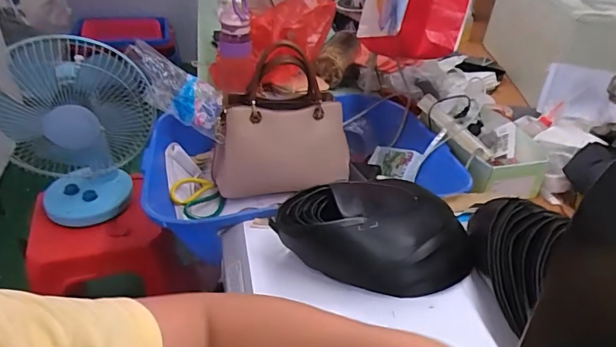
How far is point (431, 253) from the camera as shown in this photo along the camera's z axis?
24.95 inches

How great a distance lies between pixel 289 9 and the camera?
1.12 metres

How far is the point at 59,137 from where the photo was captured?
931 millimetres

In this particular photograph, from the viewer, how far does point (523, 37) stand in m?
1.53

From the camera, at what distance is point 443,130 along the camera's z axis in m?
1.03

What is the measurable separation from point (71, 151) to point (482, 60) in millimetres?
1268

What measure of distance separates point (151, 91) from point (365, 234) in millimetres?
641

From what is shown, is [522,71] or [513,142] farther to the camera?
[522,71]

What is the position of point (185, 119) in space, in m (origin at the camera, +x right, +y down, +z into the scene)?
(-0.273, -0.120, 1.015)

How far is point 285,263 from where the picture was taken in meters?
0.69

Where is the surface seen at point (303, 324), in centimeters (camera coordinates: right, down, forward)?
(-0.3, 11.8, 35.7)

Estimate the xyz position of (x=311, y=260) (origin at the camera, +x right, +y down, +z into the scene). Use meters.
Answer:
(0.004, 0.123, 0.643)

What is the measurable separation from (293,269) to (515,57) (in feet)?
4.23

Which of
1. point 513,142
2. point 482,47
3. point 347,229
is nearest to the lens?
point 347,229

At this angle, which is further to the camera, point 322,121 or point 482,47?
point 482,47

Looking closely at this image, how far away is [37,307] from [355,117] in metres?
0.92

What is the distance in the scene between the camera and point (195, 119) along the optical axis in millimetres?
1007

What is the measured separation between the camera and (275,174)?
0.96 m

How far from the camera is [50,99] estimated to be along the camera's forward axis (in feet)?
3.00

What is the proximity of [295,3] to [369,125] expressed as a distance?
0.35 metres

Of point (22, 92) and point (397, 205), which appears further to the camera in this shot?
point (22, 92)

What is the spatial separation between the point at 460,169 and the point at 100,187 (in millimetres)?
854

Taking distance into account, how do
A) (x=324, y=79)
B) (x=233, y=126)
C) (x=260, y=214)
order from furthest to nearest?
(x=324, y=79) → (x=233, y=126) → (x=260, y=214)
